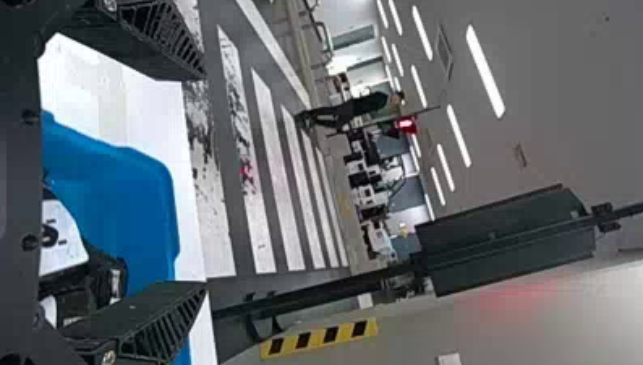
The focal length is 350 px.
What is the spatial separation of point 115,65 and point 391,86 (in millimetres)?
7870

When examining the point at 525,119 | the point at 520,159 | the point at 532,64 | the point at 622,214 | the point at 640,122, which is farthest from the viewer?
the point at 520,159

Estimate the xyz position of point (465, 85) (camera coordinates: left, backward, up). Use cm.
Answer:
(-227.0, -541.8, 153.5)

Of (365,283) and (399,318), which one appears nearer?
(365,283)

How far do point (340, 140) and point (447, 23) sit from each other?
3014 mm

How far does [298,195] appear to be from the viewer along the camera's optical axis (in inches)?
173.93

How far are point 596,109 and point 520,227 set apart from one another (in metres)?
1.684

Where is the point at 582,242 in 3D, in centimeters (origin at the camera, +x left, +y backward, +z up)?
(-111.6, -145.1, -25.7)

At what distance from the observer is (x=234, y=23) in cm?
376.8

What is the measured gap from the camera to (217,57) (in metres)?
3.049

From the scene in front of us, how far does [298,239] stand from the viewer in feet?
12.889

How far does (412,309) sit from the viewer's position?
91.04 inches

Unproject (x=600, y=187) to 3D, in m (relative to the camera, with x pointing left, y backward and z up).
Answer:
(-2.208, -2.676, -0.038)

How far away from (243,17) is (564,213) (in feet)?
12.961

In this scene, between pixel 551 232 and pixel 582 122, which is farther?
pixel 582 122

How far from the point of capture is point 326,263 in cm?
486.8

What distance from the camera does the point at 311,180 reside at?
5344 millimetres

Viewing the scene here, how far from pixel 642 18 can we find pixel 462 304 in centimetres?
192.9

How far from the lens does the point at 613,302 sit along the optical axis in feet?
6.265

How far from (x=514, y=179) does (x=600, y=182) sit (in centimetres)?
182.5

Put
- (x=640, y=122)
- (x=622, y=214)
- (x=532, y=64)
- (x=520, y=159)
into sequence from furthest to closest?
(x=520, y=159), (x=532, y=64), (x=640, y=122), (x=622, y=214)

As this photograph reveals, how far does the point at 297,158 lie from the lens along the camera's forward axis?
488.5 cm
